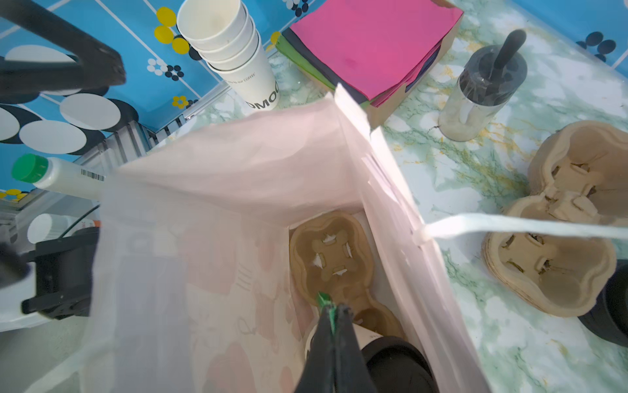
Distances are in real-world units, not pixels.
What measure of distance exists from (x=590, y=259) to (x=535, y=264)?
48 millimetres

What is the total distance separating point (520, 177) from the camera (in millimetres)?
320

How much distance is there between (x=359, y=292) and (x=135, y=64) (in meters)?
0.54

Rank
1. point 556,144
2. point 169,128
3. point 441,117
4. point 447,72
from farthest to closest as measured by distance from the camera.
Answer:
point 169,128
point 447,72
point 441,117
point 556,144

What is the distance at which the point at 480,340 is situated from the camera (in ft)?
0.92

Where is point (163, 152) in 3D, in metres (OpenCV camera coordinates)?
(-0.082, -0.017, 0.106)

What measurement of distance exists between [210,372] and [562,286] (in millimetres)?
343

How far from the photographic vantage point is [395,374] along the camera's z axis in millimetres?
158

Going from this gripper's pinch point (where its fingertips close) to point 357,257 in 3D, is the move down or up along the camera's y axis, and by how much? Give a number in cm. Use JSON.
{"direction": "down", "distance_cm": 3.7}

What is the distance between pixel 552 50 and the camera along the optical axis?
36.4cm

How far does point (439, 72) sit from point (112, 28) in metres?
0.55

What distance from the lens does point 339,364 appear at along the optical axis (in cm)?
6.4

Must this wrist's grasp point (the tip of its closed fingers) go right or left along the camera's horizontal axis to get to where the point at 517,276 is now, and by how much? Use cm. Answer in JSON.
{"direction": "right", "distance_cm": 20.0}

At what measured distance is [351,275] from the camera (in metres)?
0.31

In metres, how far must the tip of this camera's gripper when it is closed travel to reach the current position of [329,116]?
0.09

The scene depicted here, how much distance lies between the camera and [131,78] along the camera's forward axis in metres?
0.42

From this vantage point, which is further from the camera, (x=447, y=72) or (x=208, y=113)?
(x=208, y=113)

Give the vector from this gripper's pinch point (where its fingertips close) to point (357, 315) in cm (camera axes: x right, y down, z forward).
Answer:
(3.3, 9.7, 18.0)

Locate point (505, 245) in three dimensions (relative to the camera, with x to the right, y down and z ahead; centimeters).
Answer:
(22.0, 6.6, 28.0)

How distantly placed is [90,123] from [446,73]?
67.6 centimetres

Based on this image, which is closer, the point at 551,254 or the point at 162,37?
the point at 551,254

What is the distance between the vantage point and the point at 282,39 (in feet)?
1.22

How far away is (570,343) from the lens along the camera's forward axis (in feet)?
0.86

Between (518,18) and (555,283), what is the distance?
420 mm

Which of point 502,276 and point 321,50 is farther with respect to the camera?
point 321,50

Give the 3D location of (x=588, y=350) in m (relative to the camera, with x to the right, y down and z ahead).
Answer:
(0.305, 0.180, 0.259)

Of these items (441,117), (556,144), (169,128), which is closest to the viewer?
(556,144)
